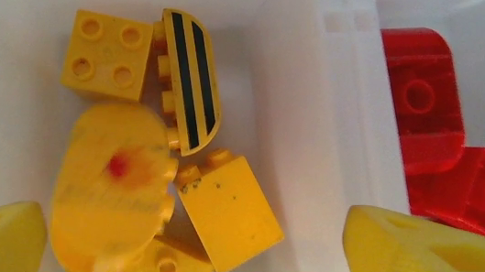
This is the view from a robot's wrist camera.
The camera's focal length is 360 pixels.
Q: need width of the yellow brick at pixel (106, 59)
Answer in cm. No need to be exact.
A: 3cm.
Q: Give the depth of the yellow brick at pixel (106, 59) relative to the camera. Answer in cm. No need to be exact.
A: 14cm.
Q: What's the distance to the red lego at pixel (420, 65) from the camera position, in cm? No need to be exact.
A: 14cm.
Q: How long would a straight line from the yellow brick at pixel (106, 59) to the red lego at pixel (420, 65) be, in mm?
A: 124mm.
